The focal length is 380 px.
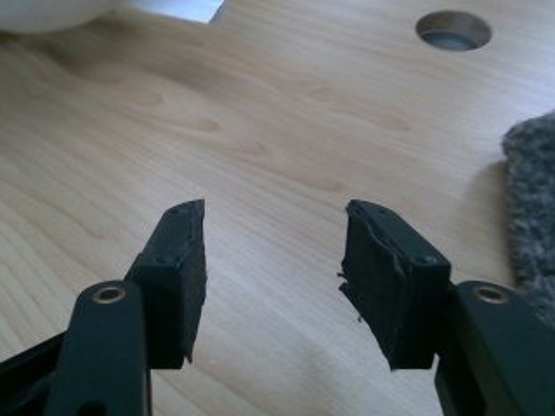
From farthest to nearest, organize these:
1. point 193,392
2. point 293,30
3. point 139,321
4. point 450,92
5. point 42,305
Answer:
point 293,30
point 450,92
point 42,305
point 193,392
point 139,321

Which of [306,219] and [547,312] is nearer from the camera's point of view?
[547,312]

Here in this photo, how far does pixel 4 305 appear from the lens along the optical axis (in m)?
0.171

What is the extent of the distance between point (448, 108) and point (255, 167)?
121 mm

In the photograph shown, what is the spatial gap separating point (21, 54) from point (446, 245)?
335 millimetres

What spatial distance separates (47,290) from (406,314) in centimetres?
17.1

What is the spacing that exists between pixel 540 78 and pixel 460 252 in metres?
0.140

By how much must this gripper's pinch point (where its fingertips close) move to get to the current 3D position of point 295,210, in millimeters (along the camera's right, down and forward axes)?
(10, -5, 83)

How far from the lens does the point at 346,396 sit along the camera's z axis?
14.9 cm

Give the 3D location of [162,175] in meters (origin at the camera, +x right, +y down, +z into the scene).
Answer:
(-0.067, -0.018, 0.212)

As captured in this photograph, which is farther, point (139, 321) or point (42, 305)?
point (42, 305)

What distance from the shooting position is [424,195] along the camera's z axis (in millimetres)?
199

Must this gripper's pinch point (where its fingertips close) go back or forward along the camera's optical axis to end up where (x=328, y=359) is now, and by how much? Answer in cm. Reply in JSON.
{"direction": "forward", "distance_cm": 4.3}

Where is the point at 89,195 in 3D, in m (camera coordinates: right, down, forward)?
(-0.107, -0.007, 0.206)

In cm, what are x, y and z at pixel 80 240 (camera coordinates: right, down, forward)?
(-10.4, 1.7, 19.0)

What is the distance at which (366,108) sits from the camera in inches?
9.27

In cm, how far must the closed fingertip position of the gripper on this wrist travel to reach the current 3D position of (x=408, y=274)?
4.7

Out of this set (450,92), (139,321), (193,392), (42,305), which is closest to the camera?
(139,321)

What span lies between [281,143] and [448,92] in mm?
109

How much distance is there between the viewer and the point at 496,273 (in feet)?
0.574

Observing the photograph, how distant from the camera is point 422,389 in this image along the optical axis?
15.0 centimetres

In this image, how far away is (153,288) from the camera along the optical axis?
6.9 cm

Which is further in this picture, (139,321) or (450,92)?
(450,92)

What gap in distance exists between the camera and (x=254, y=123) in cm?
23.2

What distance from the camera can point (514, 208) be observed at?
0.176 metres

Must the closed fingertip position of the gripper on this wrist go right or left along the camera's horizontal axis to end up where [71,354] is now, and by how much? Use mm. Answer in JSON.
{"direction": "left", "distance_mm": 29}

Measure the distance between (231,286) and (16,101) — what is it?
217mm
